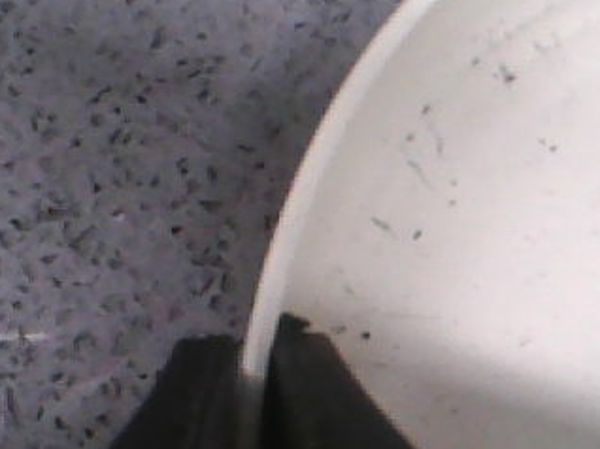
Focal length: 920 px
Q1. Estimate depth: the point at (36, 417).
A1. 14.0 centimeters

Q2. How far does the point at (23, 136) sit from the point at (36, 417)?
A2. 4.3 centimeters

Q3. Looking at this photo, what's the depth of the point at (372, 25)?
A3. 15.6 centimeters

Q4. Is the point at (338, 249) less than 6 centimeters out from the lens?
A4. no

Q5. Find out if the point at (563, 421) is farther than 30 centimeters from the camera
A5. no

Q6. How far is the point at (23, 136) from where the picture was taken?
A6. 14.4 centimeters

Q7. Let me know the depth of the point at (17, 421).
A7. 13.9 centimeters

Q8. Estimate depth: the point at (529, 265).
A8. 15.0 centimeters

